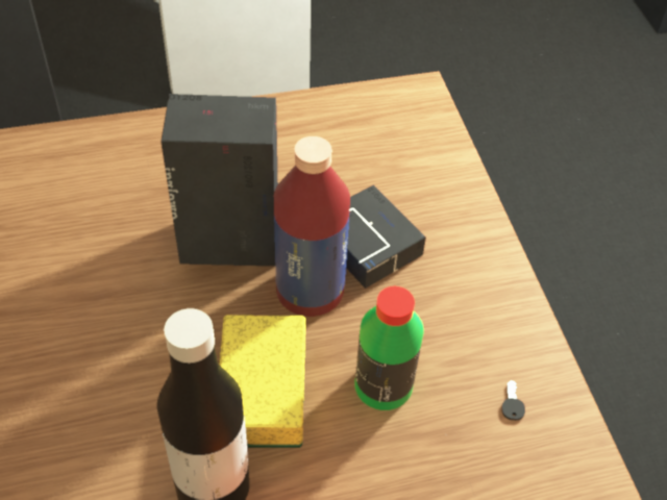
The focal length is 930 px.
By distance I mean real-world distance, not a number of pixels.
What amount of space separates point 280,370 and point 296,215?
0.134 meters

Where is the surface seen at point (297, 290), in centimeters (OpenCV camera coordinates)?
(-3.3, 3.7, 85.5)

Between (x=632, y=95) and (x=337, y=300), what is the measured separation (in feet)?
4.831

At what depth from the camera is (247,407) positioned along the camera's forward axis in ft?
2.550

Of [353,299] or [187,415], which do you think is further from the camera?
[353,299]

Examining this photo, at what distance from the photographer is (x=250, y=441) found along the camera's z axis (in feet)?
2.584

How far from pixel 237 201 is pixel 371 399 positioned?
0.701 feet

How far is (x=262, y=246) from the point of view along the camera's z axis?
89.6 centimetres

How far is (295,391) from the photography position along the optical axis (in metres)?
0.789

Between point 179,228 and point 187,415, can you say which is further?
point 179,228

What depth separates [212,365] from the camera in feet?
2.024

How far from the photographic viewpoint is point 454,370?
852 mm

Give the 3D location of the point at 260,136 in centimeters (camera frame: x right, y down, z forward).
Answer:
(-6.2, -9.6, 79.5)

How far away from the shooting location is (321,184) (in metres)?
0.769

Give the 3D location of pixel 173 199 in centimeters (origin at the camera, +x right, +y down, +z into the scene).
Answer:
(-14.3, -4.5, 84.5)

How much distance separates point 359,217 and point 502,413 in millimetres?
239

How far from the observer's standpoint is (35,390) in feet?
2.714

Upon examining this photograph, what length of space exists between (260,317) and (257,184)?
0.117 m

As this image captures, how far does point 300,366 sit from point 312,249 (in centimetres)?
10.1

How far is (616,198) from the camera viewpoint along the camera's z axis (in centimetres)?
192.1
